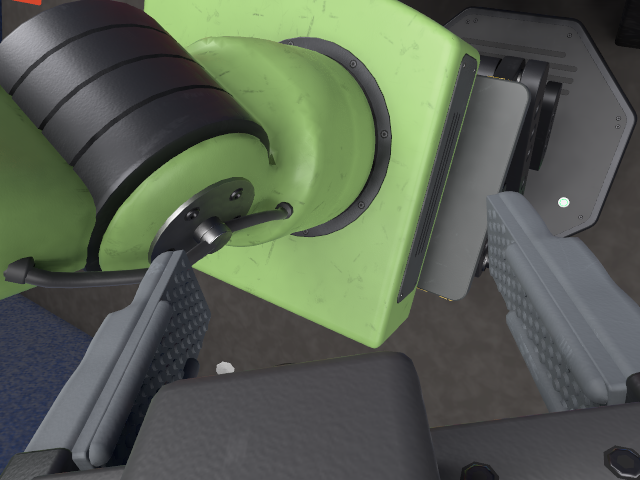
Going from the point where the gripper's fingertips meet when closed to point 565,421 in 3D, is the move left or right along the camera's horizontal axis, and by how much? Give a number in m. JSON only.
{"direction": "right", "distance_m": 0.028}

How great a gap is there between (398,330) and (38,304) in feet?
6.251

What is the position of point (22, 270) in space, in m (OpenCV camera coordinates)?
(-0.102, 0.010, 0.166)

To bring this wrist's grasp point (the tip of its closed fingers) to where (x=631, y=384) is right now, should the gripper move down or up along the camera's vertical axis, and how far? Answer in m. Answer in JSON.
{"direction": "down", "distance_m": 0.017}

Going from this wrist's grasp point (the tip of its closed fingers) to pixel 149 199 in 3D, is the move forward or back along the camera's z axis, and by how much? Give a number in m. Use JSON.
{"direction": "forward", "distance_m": 0.029}

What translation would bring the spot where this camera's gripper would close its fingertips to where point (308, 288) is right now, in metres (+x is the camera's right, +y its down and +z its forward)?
(-0.015, 0.034, 0.241)

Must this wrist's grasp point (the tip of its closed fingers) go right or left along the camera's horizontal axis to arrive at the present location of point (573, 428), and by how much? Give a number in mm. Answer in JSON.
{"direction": "right", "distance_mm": 28}

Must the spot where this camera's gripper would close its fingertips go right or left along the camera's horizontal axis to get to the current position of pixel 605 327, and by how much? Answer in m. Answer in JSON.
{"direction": "right", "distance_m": 0.048}

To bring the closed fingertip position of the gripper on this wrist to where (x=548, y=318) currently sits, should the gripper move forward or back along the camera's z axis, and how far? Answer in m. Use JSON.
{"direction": "back", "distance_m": 0.059}

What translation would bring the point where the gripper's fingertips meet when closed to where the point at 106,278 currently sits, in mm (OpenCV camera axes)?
(-88, 9, 29)

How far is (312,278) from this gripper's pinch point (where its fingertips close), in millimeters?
239

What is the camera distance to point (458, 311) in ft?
4.594

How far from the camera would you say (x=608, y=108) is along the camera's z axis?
3.034 feet

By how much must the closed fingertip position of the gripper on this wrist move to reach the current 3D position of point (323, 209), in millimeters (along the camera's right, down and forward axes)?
(-4, -26, 158)

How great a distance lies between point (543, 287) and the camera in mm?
106

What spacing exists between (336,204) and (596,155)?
0.827 meters

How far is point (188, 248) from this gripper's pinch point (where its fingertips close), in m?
0.099

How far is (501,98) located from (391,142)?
0.110 meters

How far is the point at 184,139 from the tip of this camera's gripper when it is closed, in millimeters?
79

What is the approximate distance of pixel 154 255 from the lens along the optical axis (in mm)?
210
